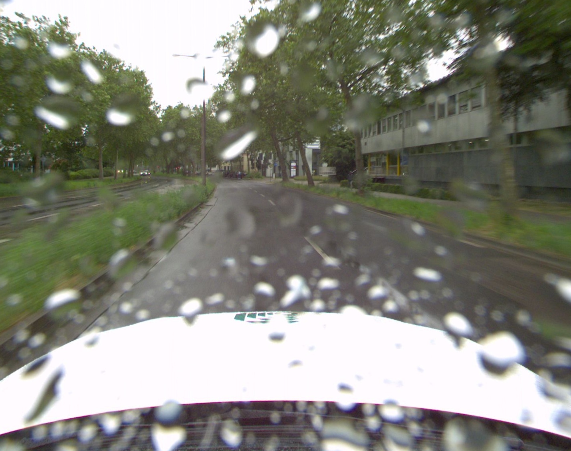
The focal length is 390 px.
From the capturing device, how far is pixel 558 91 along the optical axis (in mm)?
13378

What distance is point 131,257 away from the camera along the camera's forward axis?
6617mm

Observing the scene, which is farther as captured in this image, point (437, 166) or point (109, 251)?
point (437, 166)

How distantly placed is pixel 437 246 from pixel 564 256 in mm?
2126

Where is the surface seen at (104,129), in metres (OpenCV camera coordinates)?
(-25.90, -13.30, 52.20)

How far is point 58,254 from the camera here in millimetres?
5303

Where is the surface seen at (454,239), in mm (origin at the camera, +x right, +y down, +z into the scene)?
(3817, 266, 9262)

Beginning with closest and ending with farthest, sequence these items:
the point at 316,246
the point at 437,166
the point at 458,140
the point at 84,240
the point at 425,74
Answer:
the point at 84,240 < the point at 316,246 < the point at 425,74 < the point at 458,140 < the point at 437,166

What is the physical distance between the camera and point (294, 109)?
3264 centimetres

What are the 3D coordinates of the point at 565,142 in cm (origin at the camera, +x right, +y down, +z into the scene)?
(1407, -421, 2015)

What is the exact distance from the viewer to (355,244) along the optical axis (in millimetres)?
8441

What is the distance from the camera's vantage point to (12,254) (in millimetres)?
5159

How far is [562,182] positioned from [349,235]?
16789 mm

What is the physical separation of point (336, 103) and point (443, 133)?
379 inches

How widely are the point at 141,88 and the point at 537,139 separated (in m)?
42.1

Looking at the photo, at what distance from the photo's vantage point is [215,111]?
4390 cm

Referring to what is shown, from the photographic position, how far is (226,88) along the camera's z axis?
44.7 metres

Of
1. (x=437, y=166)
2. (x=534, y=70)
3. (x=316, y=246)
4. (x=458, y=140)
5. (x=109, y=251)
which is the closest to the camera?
(x=109, y=251)

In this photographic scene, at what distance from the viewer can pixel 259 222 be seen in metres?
12.0

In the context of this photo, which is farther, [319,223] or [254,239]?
[319,223]

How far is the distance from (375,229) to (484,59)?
4919 millimetres

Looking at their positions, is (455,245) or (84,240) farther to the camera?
(455,245)

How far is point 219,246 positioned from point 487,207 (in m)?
6.46
